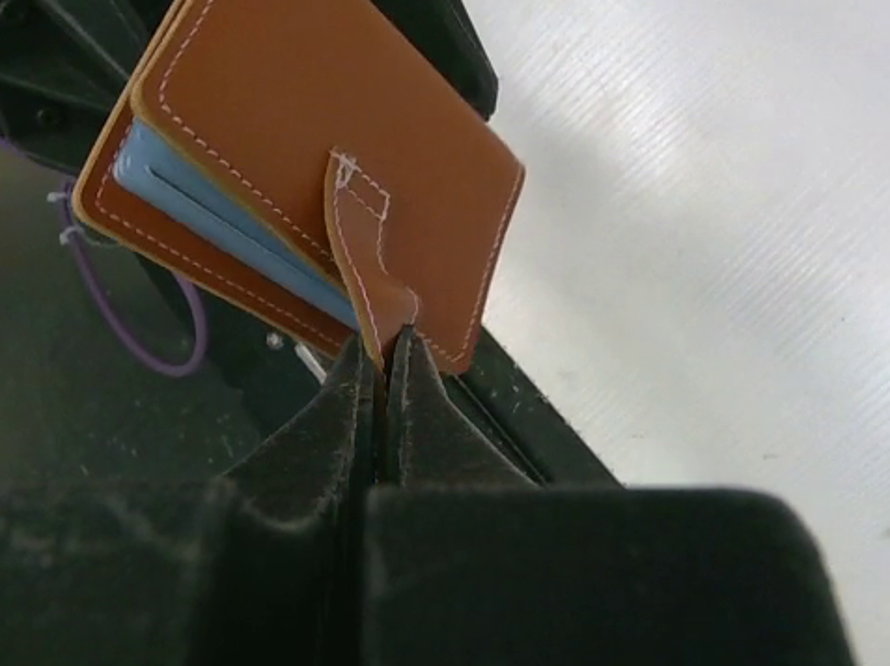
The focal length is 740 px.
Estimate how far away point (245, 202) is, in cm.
14.0
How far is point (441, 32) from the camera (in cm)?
21.6
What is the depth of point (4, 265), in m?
0.58
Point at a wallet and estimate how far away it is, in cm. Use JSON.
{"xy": [286, 157], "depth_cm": 14.5}
